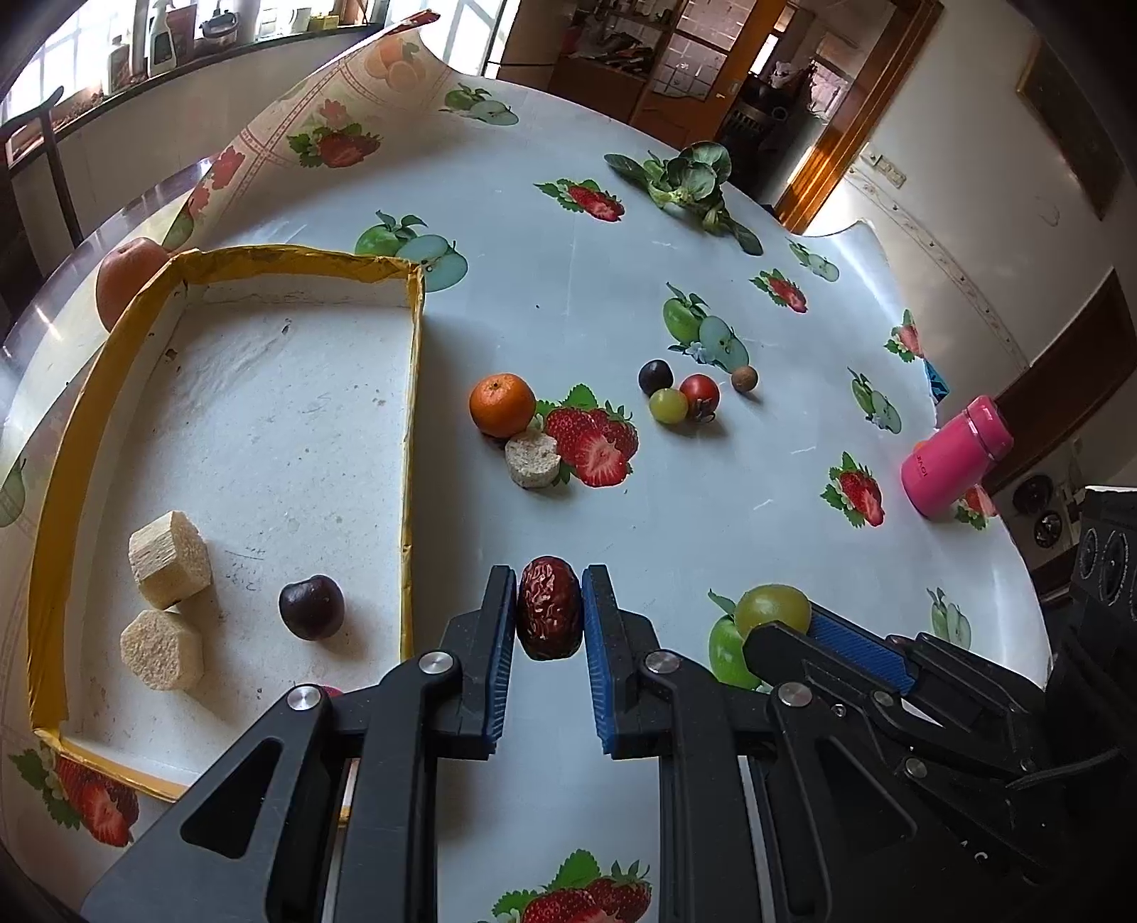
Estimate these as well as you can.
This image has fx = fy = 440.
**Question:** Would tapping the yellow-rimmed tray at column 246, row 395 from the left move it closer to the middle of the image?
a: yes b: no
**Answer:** a: yes

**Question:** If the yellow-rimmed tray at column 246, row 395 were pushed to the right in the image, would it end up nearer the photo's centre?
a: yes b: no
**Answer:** a: yes

